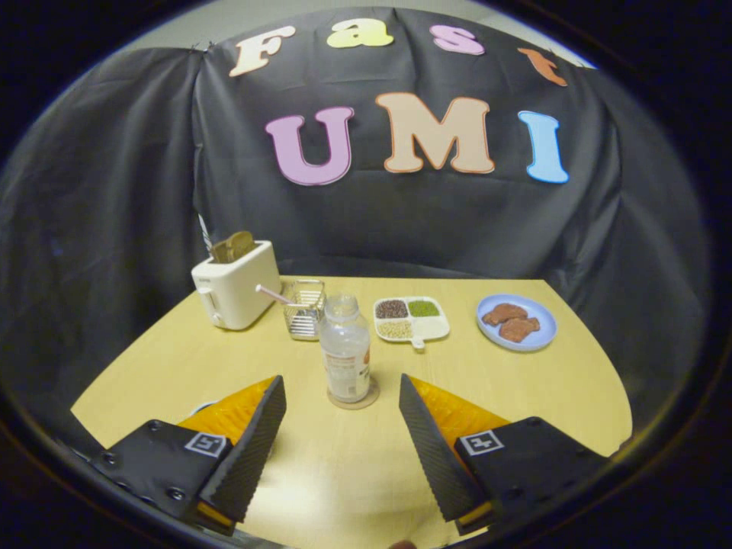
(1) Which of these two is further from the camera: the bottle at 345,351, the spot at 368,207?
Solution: The spot at 368,207.
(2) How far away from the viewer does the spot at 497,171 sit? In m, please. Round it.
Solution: Approx. 0.63 metres.
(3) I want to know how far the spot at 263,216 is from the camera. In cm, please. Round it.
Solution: Approx. 84 centimetres.
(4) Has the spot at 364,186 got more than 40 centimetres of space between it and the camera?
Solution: Yes.
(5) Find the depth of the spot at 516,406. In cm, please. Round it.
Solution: Approx. 29 centimetres.
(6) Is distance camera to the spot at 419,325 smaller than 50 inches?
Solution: Yes.
